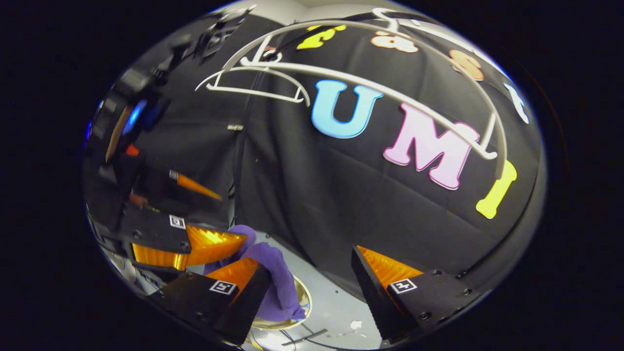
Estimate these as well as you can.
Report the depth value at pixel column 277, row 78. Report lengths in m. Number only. 0.639
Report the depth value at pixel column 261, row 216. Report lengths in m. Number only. 1.166
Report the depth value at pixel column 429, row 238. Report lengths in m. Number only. 0.474
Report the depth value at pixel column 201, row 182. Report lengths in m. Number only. 0.967
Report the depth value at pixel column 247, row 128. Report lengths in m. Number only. 0.791
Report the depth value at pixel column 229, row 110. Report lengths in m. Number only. 0.714
